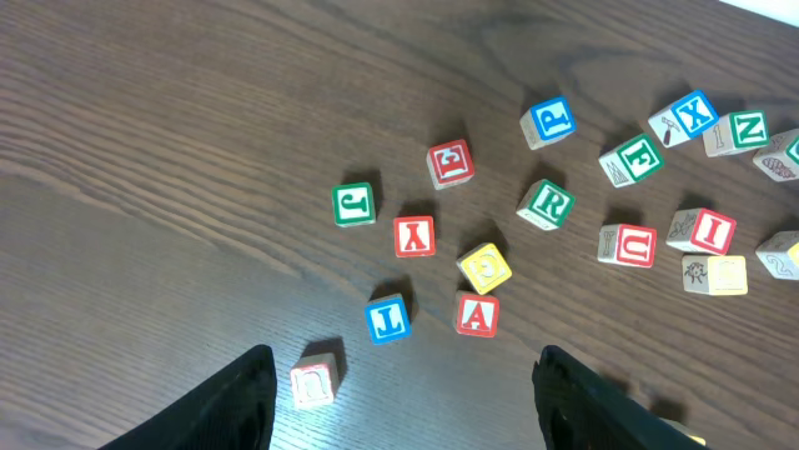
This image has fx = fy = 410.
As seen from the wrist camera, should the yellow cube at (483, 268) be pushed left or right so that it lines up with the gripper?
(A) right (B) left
B
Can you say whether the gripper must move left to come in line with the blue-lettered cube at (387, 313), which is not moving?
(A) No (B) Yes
B
